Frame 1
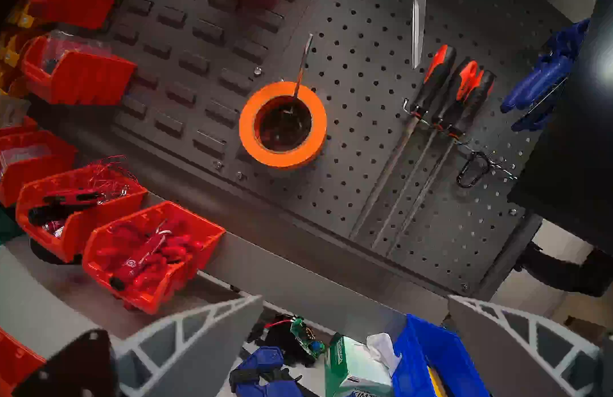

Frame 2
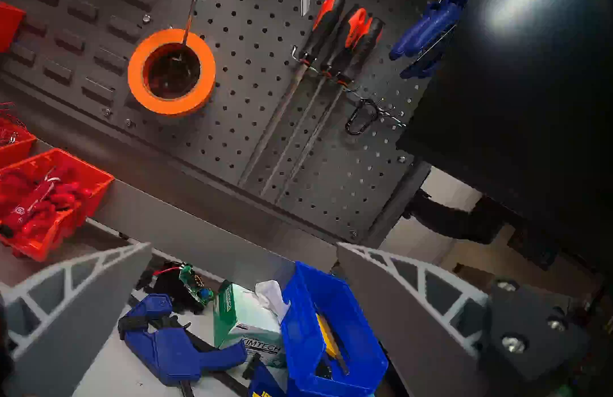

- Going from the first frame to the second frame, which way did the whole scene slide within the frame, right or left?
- left
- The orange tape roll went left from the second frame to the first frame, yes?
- no
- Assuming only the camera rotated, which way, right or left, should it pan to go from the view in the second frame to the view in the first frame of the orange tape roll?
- left
